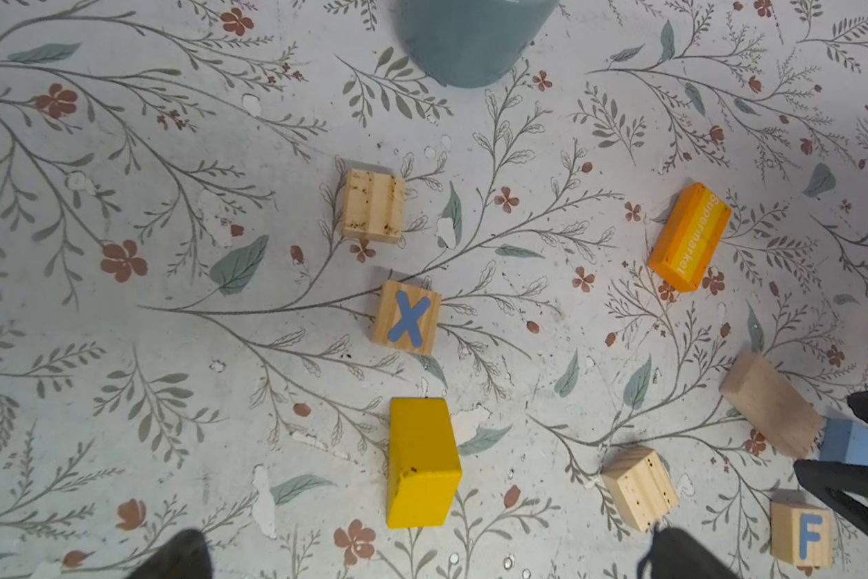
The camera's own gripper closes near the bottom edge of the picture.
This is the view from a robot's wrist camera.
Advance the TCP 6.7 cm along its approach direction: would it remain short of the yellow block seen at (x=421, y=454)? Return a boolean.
true
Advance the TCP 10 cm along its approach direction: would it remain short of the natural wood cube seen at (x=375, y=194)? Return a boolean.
true
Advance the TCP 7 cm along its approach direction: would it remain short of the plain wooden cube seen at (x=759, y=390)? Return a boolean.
true
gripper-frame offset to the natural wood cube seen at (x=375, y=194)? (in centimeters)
left 2.8 cm, then up 2.2 cm, then forward 17.0 cm
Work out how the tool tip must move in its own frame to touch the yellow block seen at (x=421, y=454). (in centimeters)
left 0.5 cm, then down 7.3 cm, then forward 10.0 cm
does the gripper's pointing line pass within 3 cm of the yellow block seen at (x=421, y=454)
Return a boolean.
false
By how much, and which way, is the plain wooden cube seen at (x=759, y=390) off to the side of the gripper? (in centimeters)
right 19.6 cm
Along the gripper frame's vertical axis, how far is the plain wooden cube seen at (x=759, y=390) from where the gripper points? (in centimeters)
down 8.8 cm
